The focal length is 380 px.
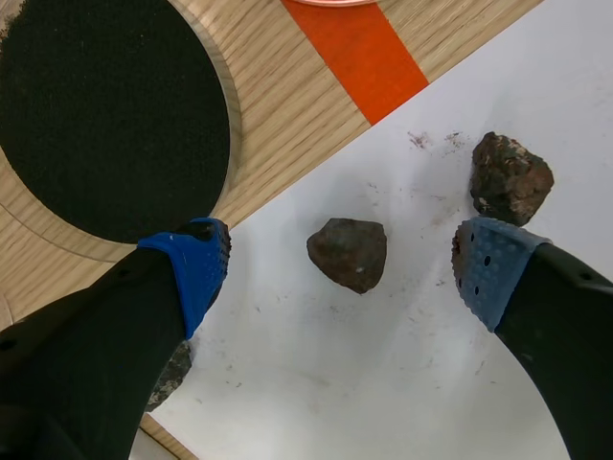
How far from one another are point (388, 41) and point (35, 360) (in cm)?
10.9

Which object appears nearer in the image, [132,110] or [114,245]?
[132,110]

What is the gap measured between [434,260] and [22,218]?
151mm

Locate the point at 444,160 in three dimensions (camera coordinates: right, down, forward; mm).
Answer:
(41, -23, 115)

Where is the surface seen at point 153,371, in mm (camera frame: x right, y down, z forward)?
(-37, 32, 89)

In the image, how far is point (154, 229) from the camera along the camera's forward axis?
13.2cm

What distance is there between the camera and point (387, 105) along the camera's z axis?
111 millimetres

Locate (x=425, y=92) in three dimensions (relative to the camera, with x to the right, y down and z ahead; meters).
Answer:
(0.033, -0.042, 0.108)

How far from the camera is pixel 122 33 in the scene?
10.9 cm

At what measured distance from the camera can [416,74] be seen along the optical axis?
106 millimetres

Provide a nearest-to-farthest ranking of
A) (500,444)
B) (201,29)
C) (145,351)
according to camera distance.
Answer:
(145,351), (201,29), (500,444)

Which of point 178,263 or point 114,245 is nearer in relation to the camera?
point 178,263

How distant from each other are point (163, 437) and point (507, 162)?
0.185m

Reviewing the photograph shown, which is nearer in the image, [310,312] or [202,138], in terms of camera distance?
[202,138]

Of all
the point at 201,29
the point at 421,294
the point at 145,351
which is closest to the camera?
the point at 145,351

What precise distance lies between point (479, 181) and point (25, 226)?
160mm

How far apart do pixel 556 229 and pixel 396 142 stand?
0.059 metres

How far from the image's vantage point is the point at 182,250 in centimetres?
9.4

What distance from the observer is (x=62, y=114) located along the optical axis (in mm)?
121

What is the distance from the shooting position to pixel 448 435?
0.515ft

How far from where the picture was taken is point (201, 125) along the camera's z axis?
0.116 metres

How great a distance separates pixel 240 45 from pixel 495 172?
80 mm

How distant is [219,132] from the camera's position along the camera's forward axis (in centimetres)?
11.6
